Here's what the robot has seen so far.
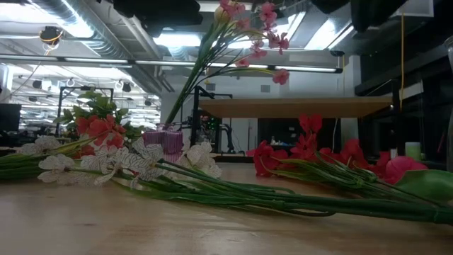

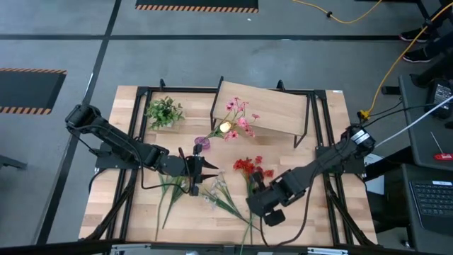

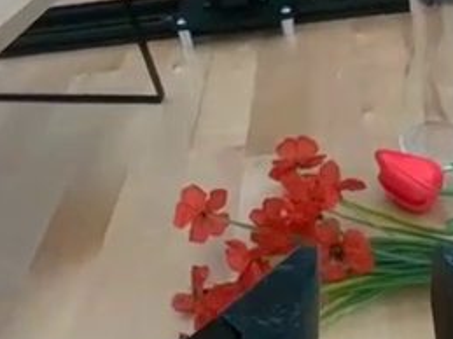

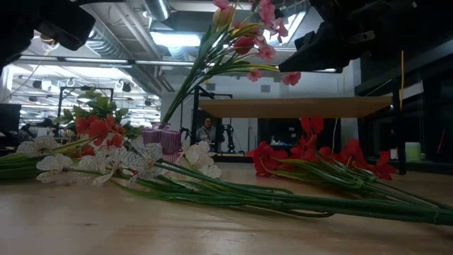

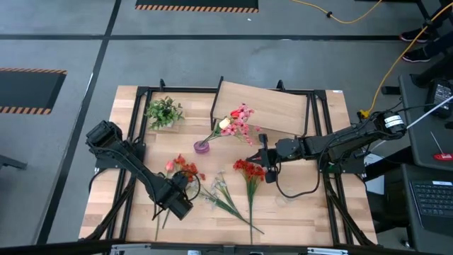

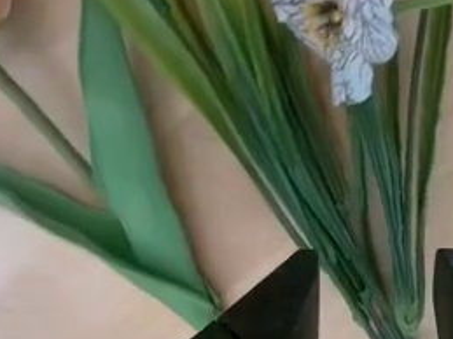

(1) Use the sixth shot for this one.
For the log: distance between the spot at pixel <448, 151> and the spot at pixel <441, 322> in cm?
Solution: 6.9 cm
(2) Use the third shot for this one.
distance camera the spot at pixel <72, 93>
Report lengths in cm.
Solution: 57.6 cm
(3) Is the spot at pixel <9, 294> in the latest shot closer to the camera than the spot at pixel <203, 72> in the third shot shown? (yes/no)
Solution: yes
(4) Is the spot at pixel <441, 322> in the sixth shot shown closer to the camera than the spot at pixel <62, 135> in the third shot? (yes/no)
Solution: yes
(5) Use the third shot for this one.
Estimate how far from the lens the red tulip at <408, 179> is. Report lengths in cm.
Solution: 35.0 cm
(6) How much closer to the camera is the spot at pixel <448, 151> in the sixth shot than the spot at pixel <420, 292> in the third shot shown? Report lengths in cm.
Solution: 17.4 cm
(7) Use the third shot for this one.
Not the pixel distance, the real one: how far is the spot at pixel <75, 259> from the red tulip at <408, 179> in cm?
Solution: 23.1 cm
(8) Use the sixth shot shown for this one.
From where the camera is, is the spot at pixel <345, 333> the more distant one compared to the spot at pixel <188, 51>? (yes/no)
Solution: yes
